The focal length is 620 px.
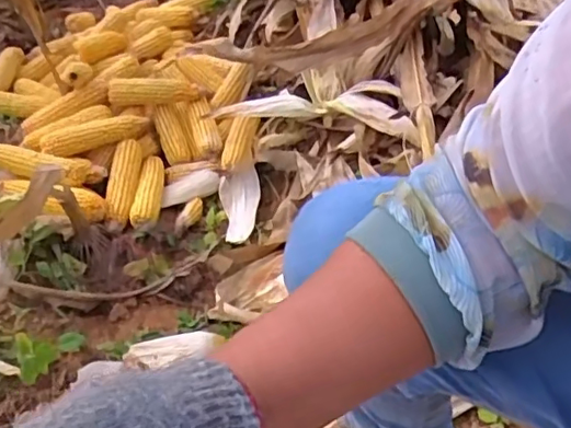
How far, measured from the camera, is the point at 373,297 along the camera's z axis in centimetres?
32.2

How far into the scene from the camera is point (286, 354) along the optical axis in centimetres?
30.7

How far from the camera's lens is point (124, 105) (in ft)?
4.203

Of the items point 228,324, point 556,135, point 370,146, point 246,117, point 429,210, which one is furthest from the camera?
point 246,117

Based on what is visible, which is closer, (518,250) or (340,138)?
(518,250)

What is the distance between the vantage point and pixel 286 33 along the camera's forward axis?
4.681 ft

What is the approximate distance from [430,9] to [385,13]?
8.9cm

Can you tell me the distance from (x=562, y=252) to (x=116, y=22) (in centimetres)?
139.7

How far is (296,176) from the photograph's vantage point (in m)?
1.141

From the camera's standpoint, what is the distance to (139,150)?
48.69 inches

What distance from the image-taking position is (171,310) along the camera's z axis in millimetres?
1024

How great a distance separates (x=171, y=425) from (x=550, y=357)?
0.280m

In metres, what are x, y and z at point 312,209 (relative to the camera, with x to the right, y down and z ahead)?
(0.020, -0.003, 0.443)

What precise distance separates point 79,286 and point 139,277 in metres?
0.097

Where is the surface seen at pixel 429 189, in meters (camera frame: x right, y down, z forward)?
(0.082, -0.014, 0.351)

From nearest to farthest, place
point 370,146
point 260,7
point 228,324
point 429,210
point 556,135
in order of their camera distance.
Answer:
point 556,135, point 429,210, point 228,324, point 370,146, point 260,7

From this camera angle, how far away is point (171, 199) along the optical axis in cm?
120.2

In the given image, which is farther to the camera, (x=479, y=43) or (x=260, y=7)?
(x=260, y=7)

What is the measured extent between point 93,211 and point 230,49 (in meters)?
0.376

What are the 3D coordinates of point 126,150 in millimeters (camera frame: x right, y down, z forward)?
(-309, -123, 1209)

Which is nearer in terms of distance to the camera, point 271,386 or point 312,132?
point 271,386

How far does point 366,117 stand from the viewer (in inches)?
43.68

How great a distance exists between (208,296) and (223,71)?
1.851 feet
